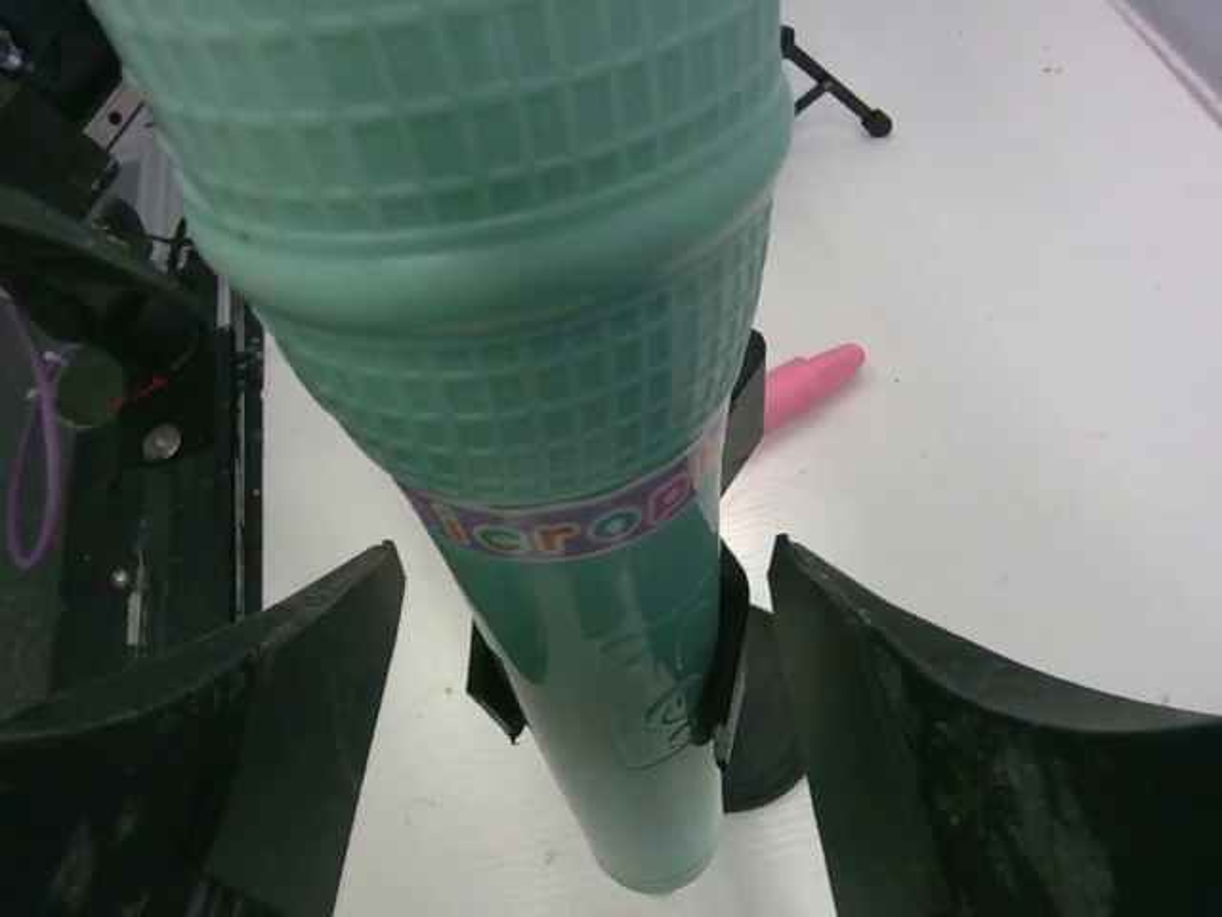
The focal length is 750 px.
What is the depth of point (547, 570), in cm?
9.7
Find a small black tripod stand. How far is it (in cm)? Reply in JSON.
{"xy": [875, 123], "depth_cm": 54.8}
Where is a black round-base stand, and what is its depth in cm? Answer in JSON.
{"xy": [766, 763], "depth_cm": 38.3}
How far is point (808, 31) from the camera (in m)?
0.622
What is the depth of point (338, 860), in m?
0.115
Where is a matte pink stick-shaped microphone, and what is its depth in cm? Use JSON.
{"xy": [799, 383], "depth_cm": 45.1}
